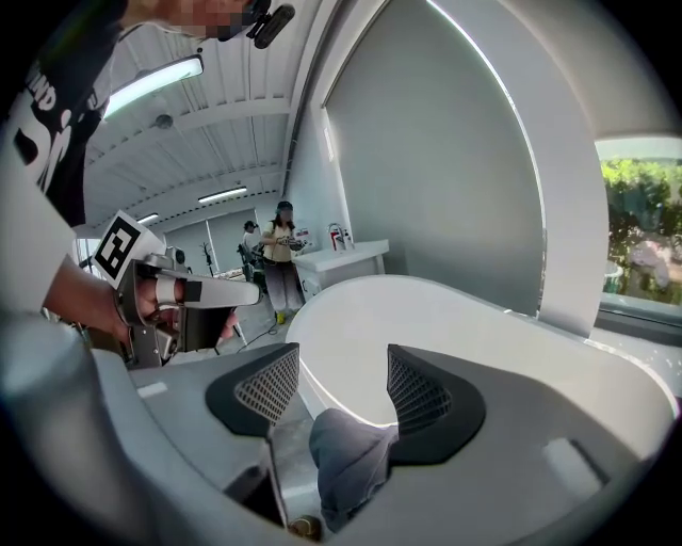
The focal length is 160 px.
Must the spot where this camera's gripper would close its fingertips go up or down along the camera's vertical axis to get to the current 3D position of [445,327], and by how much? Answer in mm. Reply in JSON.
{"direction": "down", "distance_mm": 206}

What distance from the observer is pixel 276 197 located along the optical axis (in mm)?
4383

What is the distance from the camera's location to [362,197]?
1.36 meters

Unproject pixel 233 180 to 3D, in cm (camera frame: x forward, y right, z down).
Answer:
(295.2, -244.9, -194.0)

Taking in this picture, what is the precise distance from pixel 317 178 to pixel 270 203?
3.07 metres

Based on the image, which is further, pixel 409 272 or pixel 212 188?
pixel 212 188

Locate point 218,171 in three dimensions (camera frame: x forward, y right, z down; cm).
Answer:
(258.3, -260.6, -201.8)

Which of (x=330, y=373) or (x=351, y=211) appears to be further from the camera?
(x=351, y=211)

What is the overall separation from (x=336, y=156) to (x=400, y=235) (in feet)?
3.92

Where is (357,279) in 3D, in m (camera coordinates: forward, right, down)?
(0.822, 0.075, 0.066)

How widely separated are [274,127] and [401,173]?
242.5 centimetres

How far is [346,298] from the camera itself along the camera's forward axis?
29.33 inches

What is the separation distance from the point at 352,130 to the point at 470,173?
3.737 ft

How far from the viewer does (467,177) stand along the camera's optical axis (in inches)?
22.34

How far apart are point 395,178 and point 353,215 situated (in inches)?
26.94

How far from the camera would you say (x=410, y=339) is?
2.207ft

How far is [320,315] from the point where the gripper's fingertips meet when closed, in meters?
0.54

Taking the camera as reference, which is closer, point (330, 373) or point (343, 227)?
point (330, 373)

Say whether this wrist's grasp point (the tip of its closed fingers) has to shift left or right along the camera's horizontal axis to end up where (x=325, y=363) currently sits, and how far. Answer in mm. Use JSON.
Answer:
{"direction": "left", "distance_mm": 50}

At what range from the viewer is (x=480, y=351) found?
46.1 centimetres

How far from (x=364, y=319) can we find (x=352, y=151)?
142.1 centimetres

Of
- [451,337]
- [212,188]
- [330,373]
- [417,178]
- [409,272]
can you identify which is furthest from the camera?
[212,188]

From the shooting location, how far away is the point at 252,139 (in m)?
2.06

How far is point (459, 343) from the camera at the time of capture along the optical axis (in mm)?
534

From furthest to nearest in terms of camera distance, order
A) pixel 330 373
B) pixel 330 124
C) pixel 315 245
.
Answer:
pixel 315 245, pixel 330 124, pixel 330 373

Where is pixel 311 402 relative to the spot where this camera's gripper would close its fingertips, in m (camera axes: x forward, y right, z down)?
(0.173, -0.059, 0.235)

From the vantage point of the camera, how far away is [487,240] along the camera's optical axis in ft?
1.87
